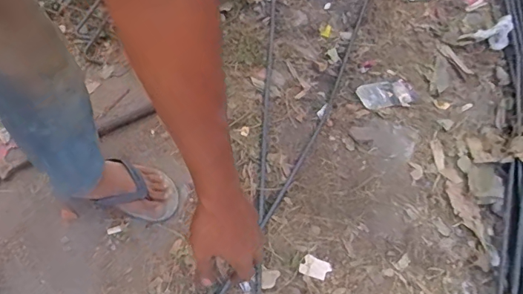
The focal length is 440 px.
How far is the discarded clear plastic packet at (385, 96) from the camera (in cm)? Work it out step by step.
Opposite edges: (358, 99), (414, 91)
Real size ≈ 13.7 cm
Size in the image = √((414 - 358)² + (99 - 91)²) = 57 px
Distance from the camera = focal length × real size / size in the image = 440 × 13.7 / 57 = 105.8 cm
